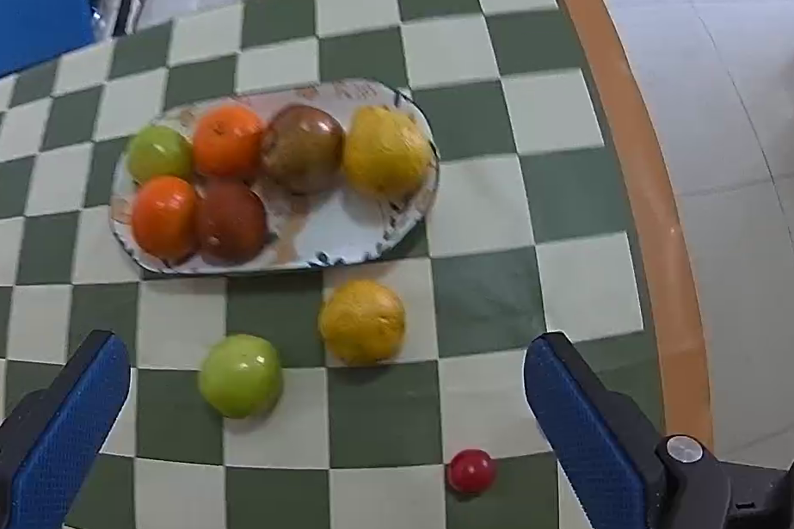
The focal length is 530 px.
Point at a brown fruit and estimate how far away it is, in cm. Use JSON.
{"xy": [230, 221], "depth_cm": 37.1}
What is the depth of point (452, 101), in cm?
43.6
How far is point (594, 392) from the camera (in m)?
0.08
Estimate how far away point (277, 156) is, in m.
0.38
